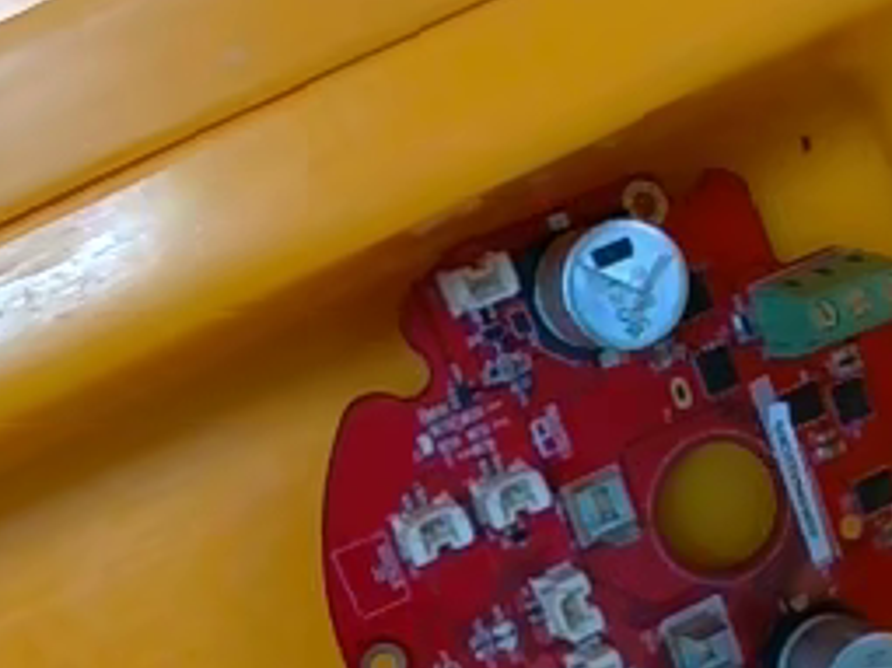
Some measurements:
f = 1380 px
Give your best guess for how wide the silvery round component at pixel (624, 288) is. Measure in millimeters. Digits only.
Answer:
18
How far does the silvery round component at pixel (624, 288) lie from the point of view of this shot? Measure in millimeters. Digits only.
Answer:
166
